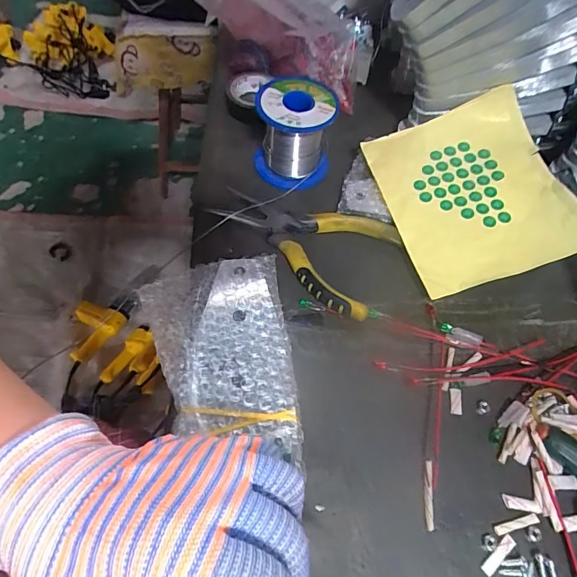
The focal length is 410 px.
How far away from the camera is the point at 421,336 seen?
0.29 m

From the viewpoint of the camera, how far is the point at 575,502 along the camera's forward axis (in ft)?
0.81

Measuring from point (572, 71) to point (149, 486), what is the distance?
410mm

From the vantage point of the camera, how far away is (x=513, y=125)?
342 millimetres

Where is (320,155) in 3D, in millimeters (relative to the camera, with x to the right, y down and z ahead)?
(27, -115, 357)

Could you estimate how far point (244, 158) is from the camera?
0.39m

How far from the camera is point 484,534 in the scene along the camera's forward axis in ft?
0.76

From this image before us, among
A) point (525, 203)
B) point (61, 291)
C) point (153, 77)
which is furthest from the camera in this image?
point (61, 291)

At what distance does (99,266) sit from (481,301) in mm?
1180

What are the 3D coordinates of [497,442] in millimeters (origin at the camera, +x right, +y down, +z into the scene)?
(130, 96, 258)

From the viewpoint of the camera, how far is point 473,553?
227 millimetres

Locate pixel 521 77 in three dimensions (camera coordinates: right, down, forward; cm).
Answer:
(18.9, -17.1, 33.7)

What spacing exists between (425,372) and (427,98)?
0.794 feet

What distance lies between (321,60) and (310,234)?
19.3cm

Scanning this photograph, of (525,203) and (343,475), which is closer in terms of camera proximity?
(343,475)

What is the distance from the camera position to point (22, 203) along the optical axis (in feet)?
4.49

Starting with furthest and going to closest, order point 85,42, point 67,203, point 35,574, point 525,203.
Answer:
1. point 85,42
2. point 67,203
3. point 525,203
4. point 35,574

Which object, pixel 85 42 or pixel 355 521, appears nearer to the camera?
pixel 355 521

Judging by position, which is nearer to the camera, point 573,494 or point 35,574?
point 35,574

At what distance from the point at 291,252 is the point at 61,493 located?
208 mm

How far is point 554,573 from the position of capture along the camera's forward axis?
0.22 m

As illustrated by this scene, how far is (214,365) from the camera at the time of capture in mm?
254

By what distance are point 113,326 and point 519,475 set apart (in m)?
1.02
